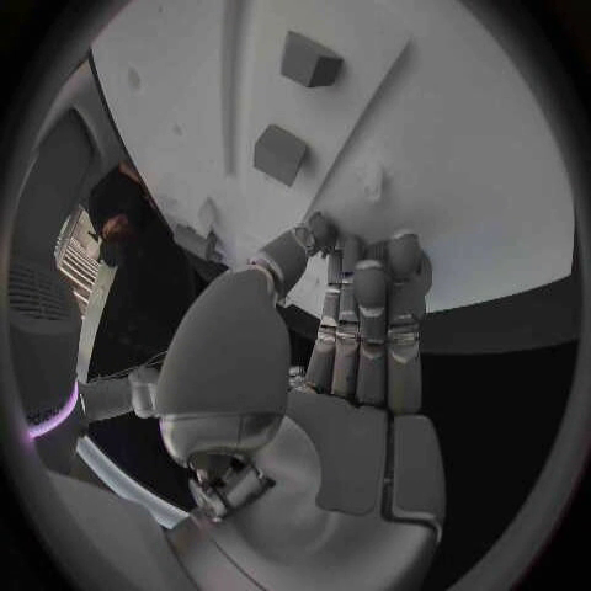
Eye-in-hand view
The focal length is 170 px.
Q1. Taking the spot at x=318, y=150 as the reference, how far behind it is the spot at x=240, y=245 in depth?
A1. approx. 11.6 centimeters

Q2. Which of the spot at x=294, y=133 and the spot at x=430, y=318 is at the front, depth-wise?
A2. the spot at x=294, y=133

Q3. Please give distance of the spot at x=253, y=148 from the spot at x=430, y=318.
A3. approx. 23.9 centimeters

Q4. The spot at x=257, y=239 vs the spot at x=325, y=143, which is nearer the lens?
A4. the spot at x=325, y=143

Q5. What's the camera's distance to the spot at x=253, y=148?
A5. approx. 8.2 centimeters

